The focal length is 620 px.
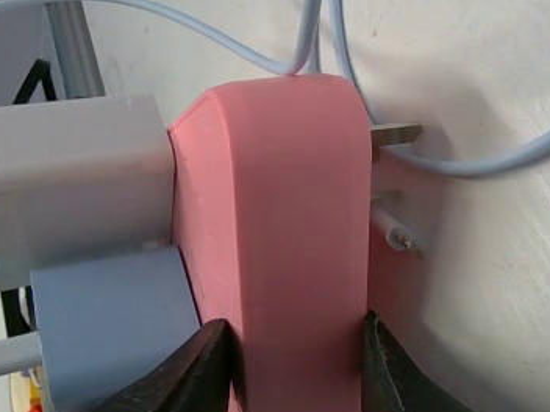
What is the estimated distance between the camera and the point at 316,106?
0.121 metres

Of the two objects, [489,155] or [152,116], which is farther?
[152,116]

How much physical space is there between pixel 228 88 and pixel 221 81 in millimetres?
132

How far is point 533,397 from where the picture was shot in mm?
113

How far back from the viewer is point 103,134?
0.548 ft

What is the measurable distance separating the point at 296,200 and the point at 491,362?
0.173 ft

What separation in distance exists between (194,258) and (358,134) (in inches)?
2.54

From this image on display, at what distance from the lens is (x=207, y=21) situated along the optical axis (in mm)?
260

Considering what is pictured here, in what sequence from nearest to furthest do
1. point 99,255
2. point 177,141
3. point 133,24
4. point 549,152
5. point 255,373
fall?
point 549,152, point 255,373, point 177,141, point 99,255, point 133,24

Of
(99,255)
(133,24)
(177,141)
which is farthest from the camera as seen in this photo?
(133,24)

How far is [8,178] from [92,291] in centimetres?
3.9

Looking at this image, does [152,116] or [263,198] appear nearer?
[263,198]

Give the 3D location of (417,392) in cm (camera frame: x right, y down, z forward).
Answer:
(2.2, 2.9, 9.2)

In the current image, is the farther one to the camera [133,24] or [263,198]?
[133,24]

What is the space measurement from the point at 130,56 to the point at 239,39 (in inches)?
6.30

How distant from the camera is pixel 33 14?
0.631 meters

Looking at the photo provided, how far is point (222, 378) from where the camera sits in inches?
5.05

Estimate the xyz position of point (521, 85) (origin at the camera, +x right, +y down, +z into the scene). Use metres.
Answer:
(0.047, -0.023, 0.116)

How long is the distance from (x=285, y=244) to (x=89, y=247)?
0.084m

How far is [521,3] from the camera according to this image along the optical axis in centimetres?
11.6

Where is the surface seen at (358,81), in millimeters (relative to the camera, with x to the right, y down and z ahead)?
(22, -33, 164)

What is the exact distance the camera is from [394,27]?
0.150 m

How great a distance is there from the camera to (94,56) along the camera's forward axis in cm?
47.1
